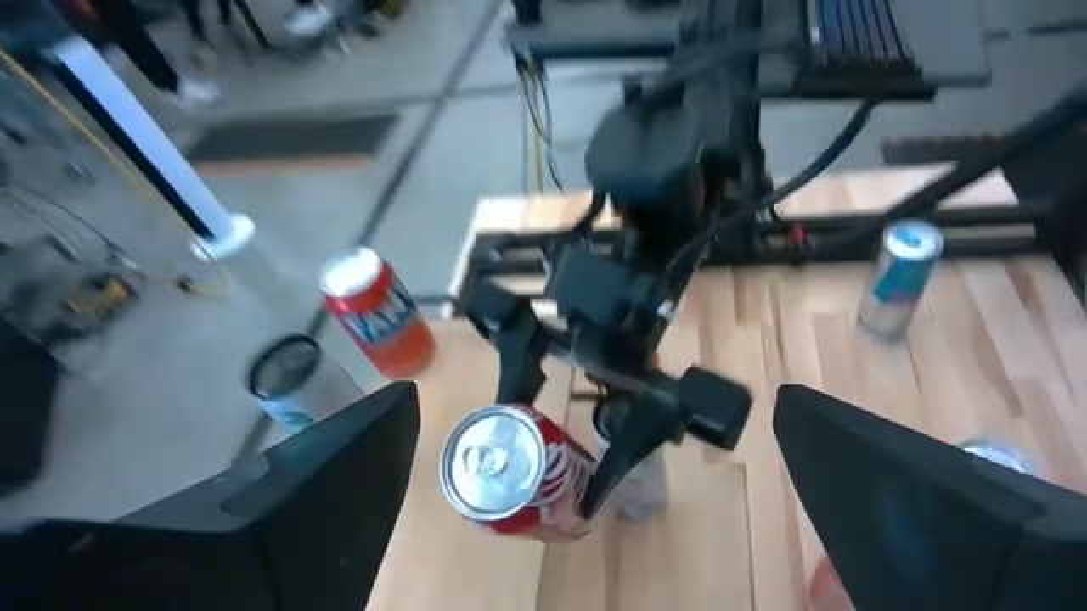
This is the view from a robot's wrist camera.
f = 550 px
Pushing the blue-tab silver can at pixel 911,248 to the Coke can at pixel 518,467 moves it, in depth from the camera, closer
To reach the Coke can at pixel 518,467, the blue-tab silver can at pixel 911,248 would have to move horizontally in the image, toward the left.
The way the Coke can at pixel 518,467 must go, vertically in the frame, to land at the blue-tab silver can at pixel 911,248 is up.
